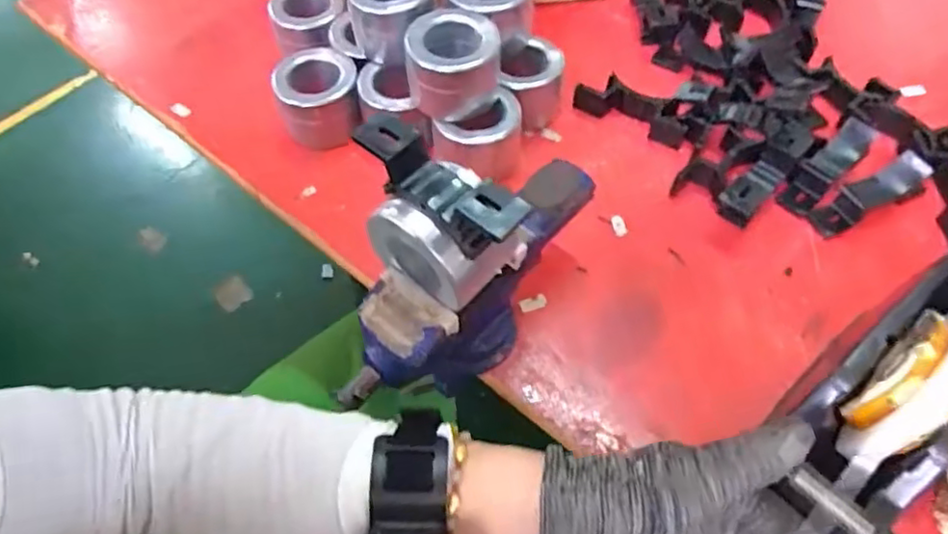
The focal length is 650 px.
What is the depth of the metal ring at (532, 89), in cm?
56.4
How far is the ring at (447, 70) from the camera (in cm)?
50.0
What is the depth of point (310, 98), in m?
0.53
